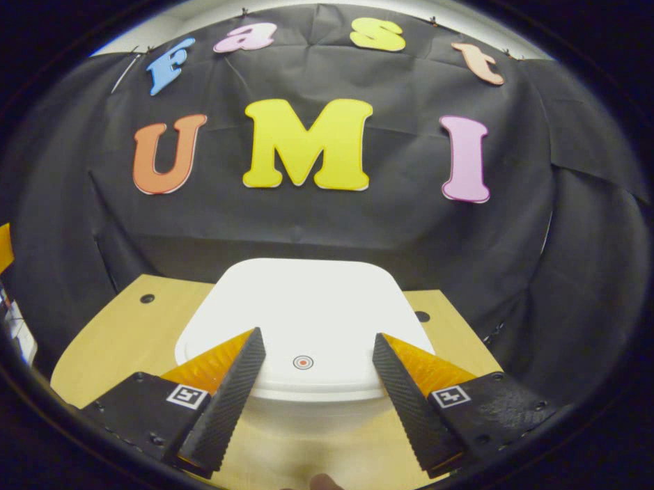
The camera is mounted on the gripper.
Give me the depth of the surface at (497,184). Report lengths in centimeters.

Around 52.2 cm.

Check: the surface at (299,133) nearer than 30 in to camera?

Yes.

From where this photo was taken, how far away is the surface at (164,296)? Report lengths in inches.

Around 21.6 in.

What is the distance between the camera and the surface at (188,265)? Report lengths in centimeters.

Around 64.2 cm.

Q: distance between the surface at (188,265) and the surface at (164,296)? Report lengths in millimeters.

Around 152 mm.

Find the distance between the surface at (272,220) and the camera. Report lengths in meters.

Around 0.595 m.

